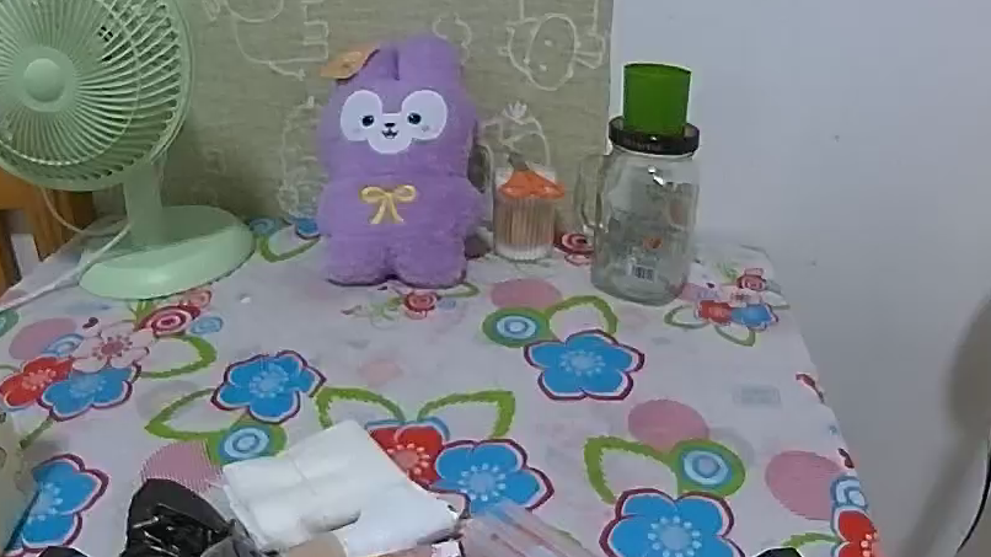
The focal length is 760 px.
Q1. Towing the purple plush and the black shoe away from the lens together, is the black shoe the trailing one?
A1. Yes

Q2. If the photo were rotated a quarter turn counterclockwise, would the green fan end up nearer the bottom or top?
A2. Bottom

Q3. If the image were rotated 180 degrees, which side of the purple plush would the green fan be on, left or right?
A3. Right

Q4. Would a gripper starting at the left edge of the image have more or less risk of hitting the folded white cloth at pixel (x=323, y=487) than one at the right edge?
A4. More

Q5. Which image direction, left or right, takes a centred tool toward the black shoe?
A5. Left

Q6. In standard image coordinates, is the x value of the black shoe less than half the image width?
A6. Yes

